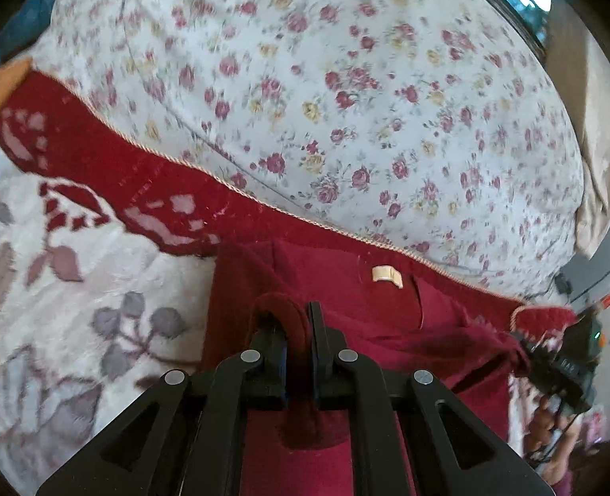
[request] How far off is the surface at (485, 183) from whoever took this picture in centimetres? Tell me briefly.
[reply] About 33.6 cm from the camera.
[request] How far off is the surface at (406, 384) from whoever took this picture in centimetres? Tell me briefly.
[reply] About 6.8 cm from the camera.
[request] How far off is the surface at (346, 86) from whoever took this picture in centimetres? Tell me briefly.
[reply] About 25.2 cm from the camera.
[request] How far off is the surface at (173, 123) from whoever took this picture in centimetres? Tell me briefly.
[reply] About 24.1 cm from the camera.
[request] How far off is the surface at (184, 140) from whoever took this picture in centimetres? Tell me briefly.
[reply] About 25.4 cm from the camera.
